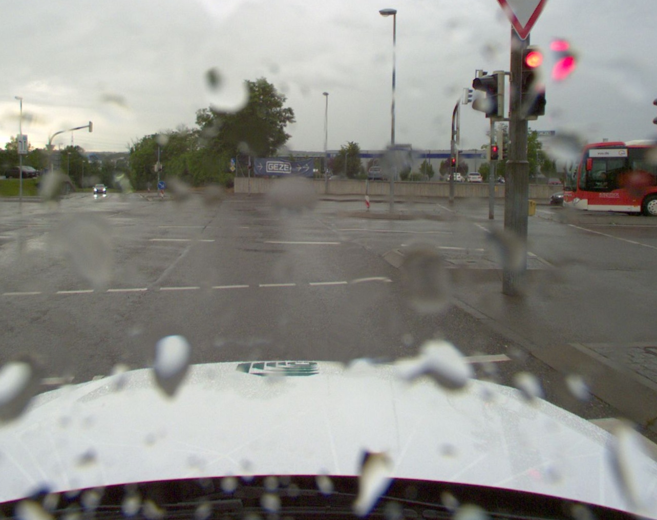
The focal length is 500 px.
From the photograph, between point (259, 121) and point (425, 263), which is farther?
point (259, 121)

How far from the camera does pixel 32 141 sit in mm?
35585

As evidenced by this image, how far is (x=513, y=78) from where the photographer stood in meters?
6.36

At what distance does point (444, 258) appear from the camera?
338 inches

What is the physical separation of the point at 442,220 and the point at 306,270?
10635mm

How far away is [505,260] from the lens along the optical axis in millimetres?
6797

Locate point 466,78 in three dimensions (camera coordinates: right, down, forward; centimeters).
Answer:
(181, -237, 654)

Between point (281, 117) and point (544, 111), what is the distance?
146 feet

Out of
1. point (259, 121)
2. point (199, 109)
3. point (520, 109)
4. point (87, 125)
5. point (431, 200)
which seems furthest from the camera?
point (199, 109)

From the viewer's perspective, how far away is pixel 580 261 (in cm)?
993

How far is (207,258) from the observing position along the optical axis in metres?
9.33

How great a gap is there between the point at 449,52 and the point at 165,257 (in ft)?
20.3

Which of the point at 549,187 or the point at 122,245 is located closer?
the point at 122,245

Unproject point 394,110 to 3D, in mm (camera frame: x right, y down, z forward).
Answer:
(2581, -5897, 19560)

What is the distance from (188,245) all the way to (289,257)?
2.97 m

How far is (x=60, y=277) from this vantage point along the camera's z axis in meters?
7.43

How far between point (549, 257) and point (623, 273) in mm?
1073

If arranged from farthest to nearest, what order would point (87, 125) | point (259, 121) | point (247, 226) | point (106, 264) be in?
point (259, 121), point (87, 125), point (247, 226), point (106, 264)

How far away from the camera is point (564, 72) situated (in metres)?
6.27

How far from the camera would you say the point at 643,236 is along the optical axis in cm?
340

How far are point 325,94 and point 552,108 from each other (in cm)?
3333

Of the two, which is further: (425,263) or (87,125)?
(87,125)

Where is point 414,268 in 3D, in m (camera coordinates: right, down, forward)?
(1.26, 0.10, 7.89)
